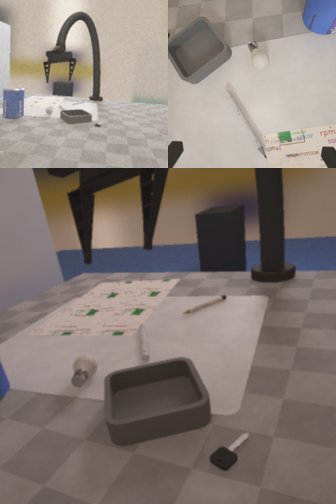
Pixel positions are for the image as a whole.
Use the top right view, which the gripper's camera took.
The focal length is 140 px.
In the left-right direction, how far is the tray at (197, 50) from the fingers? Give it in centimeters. 11.0cm to the left
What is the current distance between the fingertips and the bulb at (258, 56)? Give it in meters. about 0.153m
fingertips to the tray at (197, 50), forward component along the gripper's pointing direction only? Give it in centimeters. about 19.9cm
